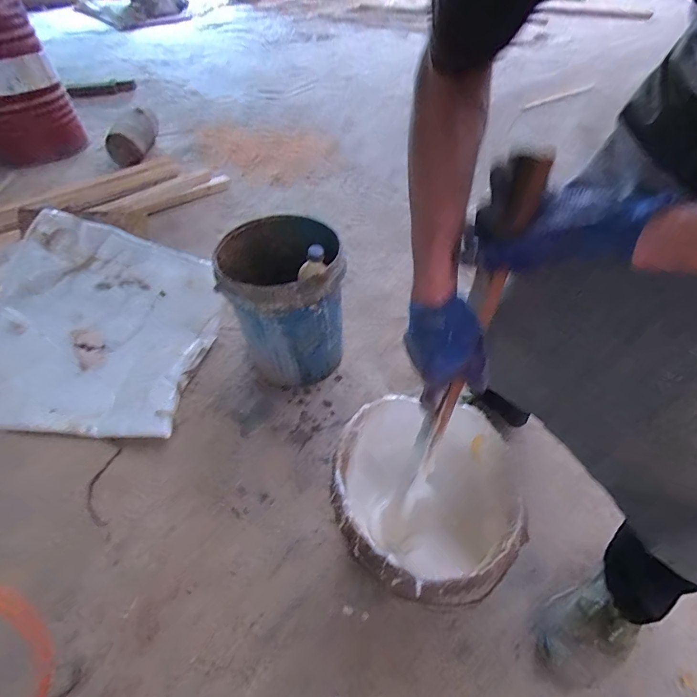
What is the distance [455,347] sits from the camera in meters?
0.403

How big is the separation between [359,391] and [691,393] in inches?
29.96

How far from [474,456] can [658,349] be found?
0.299 meters

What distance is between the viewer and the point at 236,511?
2.873 ft

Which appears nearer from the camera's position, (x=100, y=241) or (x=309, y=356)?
(x=309, y=356)

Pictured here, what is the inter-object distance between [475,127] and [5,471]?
126.9 centimetres

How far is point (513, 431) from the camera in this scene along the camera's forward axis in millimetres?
943

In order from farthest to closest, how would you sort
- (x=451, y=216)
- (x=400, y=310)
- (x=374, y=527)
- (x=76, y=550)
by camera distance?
(x=400, y=310), (x=76, y=550), (x=374, y=527), (x=451, y=216)

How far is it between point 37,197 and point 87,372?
1708 mm

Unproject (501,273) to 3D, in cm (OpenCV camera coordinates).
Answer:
(15.6, -7.7, 38.8)

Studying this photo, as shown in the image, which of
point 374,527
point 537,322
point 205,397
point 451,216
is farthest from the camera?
point 205,397

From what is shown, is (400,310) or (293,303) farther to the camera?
(400,310)

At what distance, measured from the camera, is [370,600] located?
0.745 metres

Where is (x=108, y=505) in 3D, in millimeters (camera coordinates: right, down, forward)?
(-570, 372, 899)

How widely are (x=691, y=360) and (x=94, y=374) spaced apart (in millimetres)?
1383

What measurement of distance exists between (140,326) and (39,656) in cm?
84.9

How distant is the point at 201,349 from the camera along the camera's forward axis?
1213 millimetres

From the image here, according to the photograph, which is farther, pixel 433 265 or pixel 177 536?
pixel 177 536

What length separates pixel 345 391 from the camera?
110.2 centimetres

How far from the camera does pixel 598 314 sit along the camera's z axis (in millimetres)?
489

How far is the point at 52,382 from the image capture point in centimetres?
111.1

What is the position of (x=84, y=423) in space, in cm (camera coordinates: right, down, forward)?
(-71.5, 20.2, 102.6)

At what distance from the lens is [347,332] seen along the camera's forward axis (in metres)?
1.282
